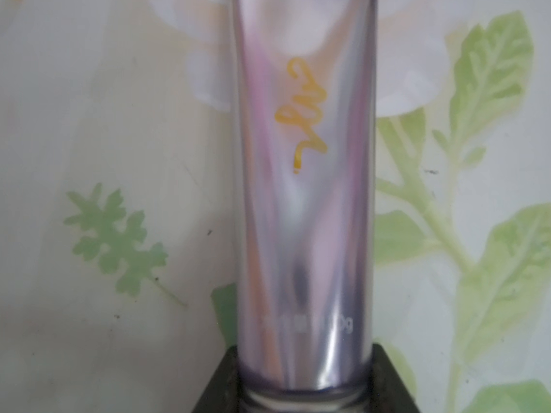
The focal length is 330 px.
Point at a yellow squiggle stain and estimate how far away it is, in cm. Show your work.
Position in the image: (313, 95)
Endpoints: (274, 115), (323, 114)
Span in the image = √((323 − 274)² + (115 − 114)²) = 49 px
True span ≈ 1.3 cm
Depth = focal length × true span ÷ span in the image = 330 × 1.3 ÷ 49 = 8.8 cm
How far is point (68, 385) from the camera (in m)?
0.09
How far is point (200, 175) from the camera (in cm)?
10.2
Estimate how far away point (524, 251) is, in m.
0.11
